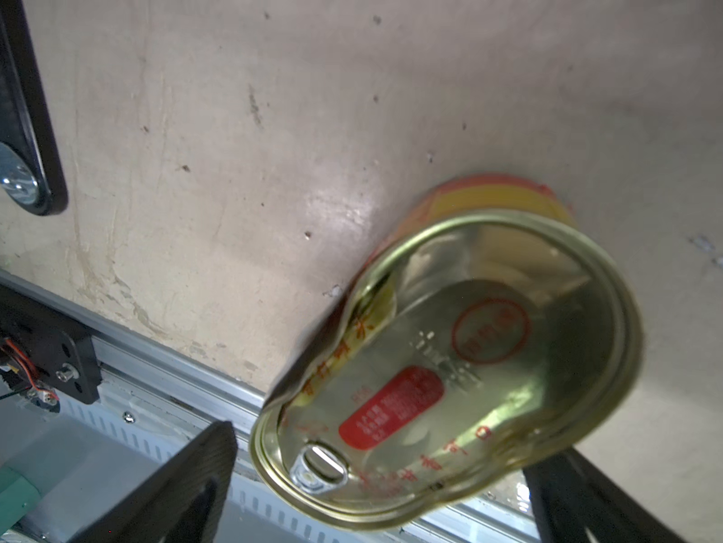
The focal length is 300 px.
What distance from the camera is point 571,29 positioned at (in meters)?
0.07

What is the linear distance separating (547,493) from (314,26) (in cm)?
14.6

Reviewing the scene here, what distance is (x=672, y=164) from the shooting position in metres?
0.08

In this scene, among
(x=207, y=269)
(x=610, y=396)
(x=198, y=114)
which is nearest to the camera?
(x=610, y=396)

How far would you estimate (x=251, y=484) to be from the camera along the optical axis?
22.9cm

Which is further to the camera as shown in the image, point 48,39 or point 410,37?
point 48,39

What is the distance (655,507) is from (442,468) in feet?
0.38

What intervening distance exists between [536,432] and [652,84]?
0.09 metres

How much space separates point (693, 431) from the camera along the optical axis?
108mm

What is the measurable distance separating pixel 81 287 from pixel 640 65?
28.3 centimetres

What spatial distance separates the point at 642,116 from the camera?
0.08m

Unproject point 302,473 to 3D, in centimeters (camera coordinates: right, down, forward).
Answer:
(-2.1, 6.9, 11.3)

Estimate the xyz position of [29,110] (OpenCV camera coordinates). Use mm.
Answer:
(-145, -66, 141)

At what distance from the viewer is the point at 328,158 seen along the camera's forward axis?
0.11 metres

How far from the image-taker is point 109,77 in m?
0.13

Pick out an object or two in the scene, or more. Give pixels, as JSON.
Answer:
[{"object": "flat oval tin", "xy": [448, 367]}]

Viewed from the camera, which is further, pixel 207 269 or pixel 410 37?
pixel 207 269

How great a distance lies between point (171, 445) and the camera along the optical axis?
241mm
